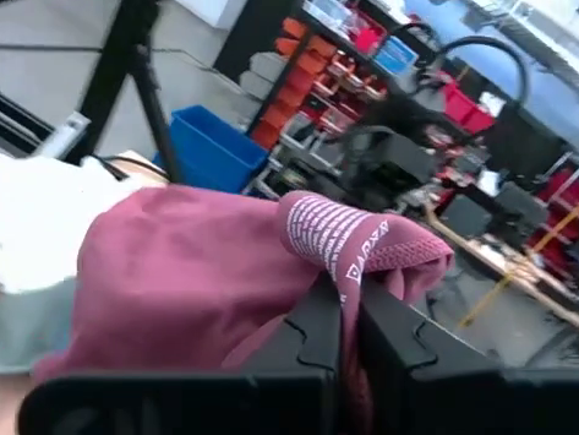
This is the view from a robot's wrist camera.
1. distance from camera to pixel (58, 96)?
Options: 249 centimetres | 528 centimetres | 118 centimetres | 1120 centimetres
249 centimetres
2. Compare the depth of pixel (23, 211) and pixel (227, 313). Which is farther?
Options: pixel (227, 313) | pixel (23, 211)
pixel (23, 211)
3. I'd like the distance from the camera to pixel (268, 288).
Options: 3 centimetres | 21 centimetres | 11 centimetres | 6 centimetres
11 centimetres
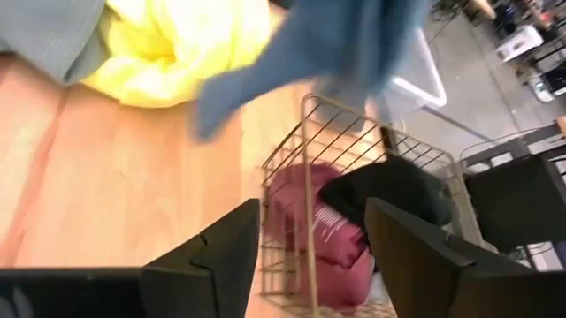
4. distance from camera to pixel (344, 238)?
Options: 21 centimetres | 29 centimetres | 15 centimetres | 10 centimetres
29 centimetres
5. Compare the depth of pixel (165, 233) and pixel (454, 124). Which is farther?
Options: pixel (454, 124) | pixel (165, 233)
pixel (454, 124)
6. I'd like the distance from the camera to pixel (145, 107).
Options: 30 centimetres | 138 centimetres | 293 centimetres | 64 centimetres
30 centimetres
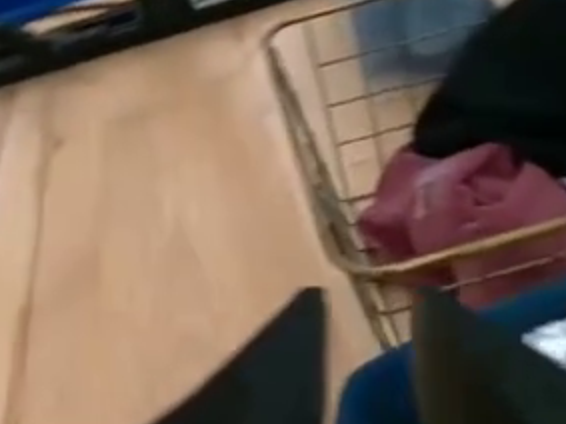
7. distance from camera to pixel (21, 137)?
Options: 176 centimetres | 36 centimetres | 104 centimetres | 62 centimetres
62 centimetres
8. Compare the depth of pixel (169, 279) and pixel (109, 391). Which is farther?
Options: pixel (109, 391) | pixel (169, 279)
pixel (169, 279)
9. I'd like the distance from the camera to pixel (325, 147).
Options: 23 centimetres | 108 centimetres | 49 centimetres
49 centimetres
